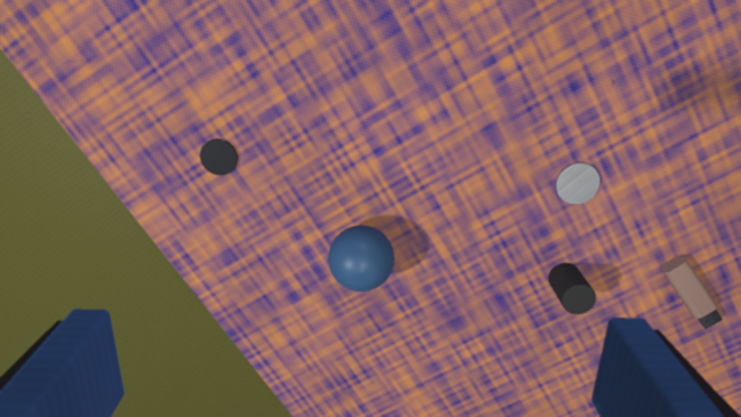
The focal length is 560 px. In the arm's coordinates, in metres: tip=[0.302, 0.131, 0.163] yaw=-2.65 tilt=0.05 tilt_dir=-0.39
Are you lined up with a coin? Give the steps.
Coin: at (219, 156)
Going straight down, the gripper lands at: (376, 114)
Error right in the image ≈ -0.093 m
Error up in the image ≈ -0.028 m
Image right, in the arm's axes = (cos(yaw), sin(yaw)) = (cos(-2.65), sin(-2.65)) = (-0.882, -0.472)
Image up, in the arm's axes = (-sin(yaw), cos(yaw)) = (0.472, -0.882)
Move = error right * image right + error up * image up = -0.093 * (-0.882, -0.472) + (-0.028) * (0.472, -0.882) = (0.069, 0.069) m
Goal = tip + move = (0.302, 0.131) + (0.069, 0.069) = (0.371, 0.200) m
Distance to move = sqrt(0.069^2 + 0.069^2) = 0.098 m
Lined up (within 0.02 m)? 0.098 >= 0.02, so no
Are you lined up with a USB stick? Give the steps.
USB stick: at (691, 291)
Going straight down, the gripper lands at: (376, 114)
Error right in the image ≈ 0.198 m
Error up in the image ≈ -0.104 m
Image right, in the arm's axes = (cos(yaw), sin(yaw)) = (cos(-2.65), sin(-2.65)) = (-0.882, -0.472)
Image up, in the arm's axes = (-sin(yaw), cos(yaw)) = (0.472, -0.882)
Move = error right * image right + error up * image up = 0.198 * (-0.882, -0.472) + (-0.104) * (0.472, -0.882) = (-0.224, -0.002) m
Goal = tip + move = (0.302, 0.131) + (-0.224, -0.002) = (0.078, 0.129) m
Distance to move = sqrt((-0.224)^2 + (-0.002)^2) = 0.224 m
Lined up (within 0.02 m)? 0.224 >= 0.02, so no
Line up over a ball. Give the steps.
Ball: at (361, 258)
Going straight down, the gripper lands at: (376, 114)
Error right in the image ≈ -0.006 m
Error up in the image ≈ -0.075 m
Image right, in the arm's axes = (cos(yaw), sin(yaw)) = (cos(-2.65), sin(-2.65)) = (-0.882, -0.472)
Image up, in the arm's axes = (-sin(yaw), cos(yaw)) = (0.472, -0.882)
Move = error right * image right + error up * image up = -0.006 * (-0.882, -0.472) + (-0.075) * (0.472, -0.882) = (-0.030, 0.069) m
Goal = tip + move = (0.302, 0.131) + (-0.030, 0.069) = (0.272, 0.200) m
Distance to move = sqrt((-0.030)^2 + 0.069^2) = 0.075 m
Lined up before the move (within 0.02 m)? 0.075 >= 0.02, so no
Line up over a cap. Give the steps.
Cap: at (572, 289)
Going straight down, the gripper lands at: (376, 114)
Error right in the image ≈ 0.117 m
Error up in the image ≈ -0.095 m
Image right, in the arm's axes = (cos(yaw), sin(yaw)) = (cos(-2.65), sin(-2.65)) = (-0.882, -0.472)
Image up, in the arm's axes = (-sin(yaw), cos(yaw)) = (0.472, -0.882)
Move = error right * image right + error up * image up = 0.117 * (-0.882, -0.472) + (-0.095) * (0.472, -0.882) = (-0.148, 0.029) m
Goal = tip + move = (0.302, 0.131) + (-0.148, 0.029) = (0.154, 0.160) m
Distance to move = sqrt((-0.148)^2 + 0.029^2) = 0.151 m
Lined up before the move (within 0.02 m)? 0.151 >= 0.02, so no
